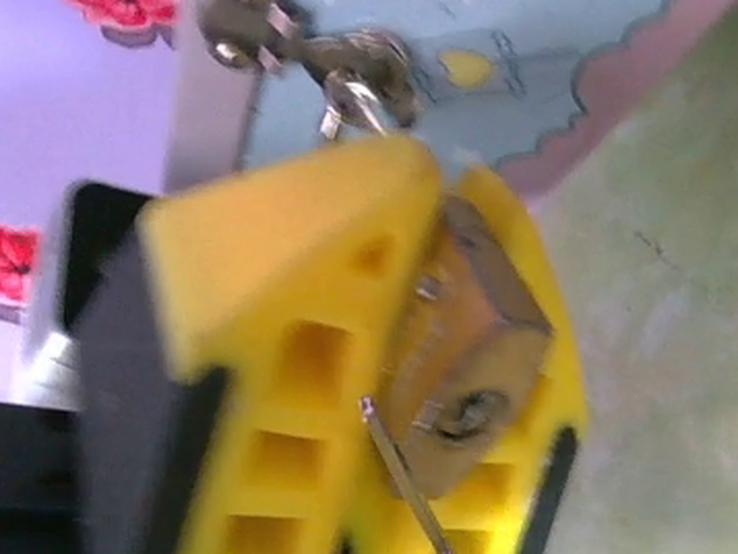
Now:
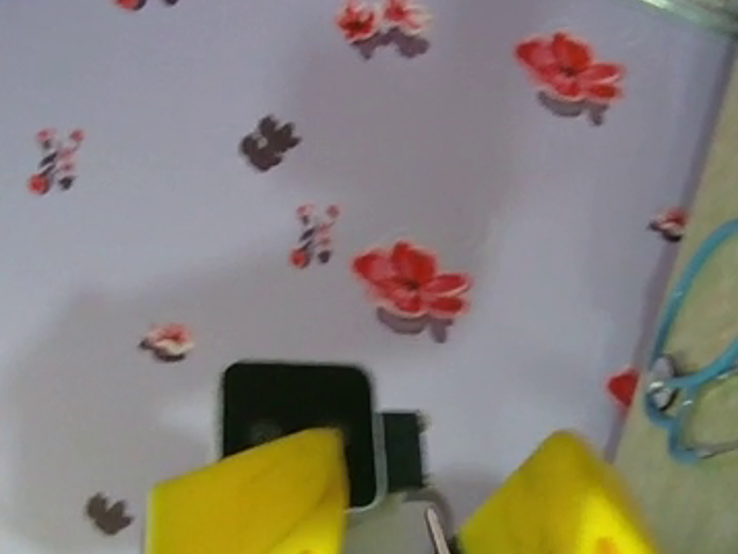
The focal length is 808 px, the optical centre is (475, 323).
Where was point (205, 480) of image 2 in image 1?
moved
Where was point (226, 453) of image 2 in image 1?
moved
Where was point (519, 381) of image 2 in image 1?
hidden
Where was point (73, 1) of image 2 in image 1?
out of view
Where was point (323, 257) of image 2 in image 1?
out of view
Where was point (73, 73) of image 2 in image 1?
out of view
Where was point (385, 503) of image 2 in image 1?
moved
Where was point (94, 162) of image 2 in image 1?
out of view
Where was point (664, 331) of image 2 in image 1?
hidden
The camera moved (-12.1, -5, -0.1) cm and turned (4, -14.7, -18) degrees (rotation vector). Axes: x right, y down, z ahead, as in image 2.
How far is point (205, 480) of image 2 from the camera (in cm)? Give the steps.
In image 1: it moved, so can't triangulate
Depth ≈ 12.1 cm
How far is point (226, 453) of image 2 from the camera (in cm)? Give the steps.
In image 1: it moved, so can't triangulate
Depth ≈ 20.3 cm
